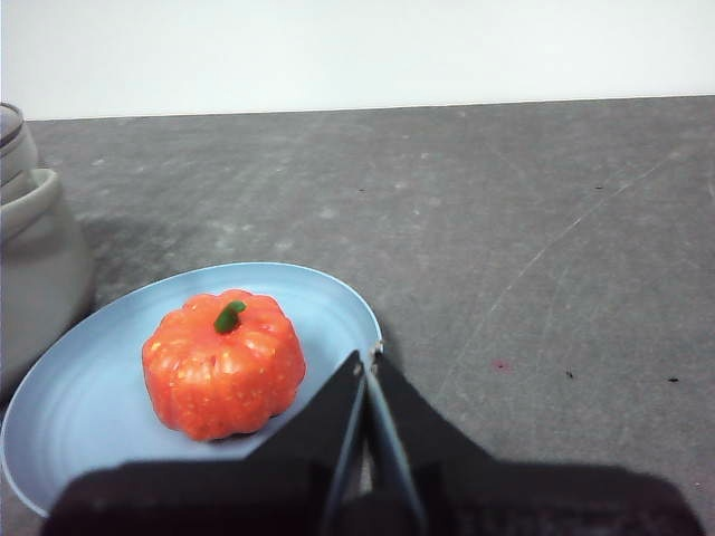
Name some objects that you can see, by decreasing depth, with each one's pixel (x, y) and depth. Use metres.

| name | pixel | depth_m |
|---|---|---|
| gray ceramic pot | [47, 271] | 0.293 |
| light blue plate | [84, 407] | 0.288 |
| orange pumpkin | [223, 364] | 0.235 |

